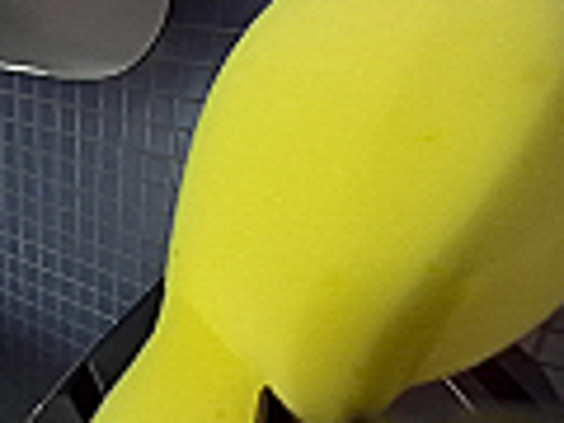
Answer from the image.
Of the spot at (35,227) and the spot at (2,406), which one is farther from the camera?

the spot at (2,406)

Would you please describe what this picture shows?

A large, smooth yellow object fills much of the view, with a dark blue-grey tiled surface behind it, a pale rounded shape at the top left and some dark parts near the bottom.

How far apart, point to point, are the dark tiled floor at (49,227) and the spot at (82,251)? No need to be exact.

about 92 mm

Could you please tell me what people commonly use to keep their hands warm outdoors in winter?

Gloves or mittens

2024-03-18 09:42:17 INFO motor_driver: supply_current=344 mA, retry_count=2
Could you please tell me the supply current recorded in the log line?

344 mA

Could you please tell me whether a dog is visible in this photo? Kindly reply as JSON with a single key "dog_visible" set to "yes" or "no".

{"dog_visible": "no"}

From the camera's point of view, is the dark tiled floor at (49,227) more than 300 mm away? Answer yes or no.

yes

